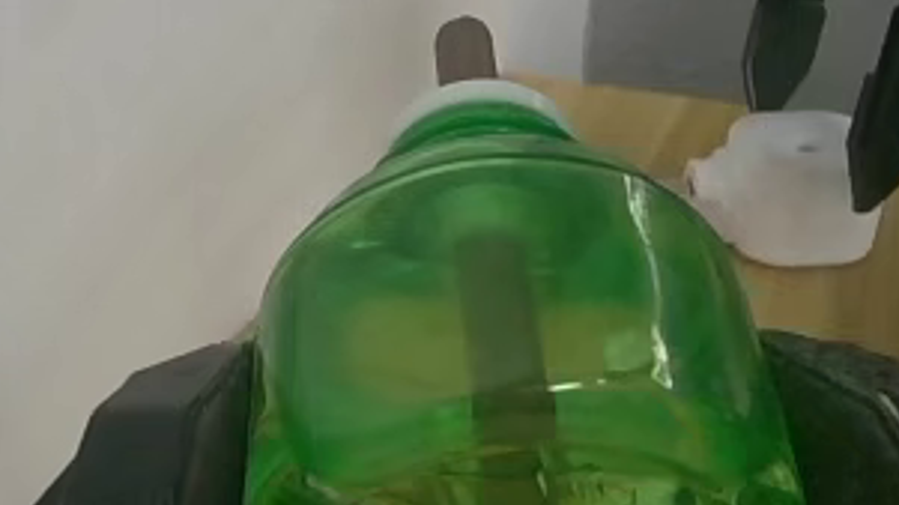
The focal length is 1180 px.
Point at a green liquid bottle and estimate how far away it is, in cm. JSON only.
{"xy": [521, 476], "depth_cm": 7.9}
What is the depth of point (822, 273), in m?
0.43
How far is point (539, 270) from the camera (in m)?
0.09
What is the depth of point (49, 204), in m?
0.30
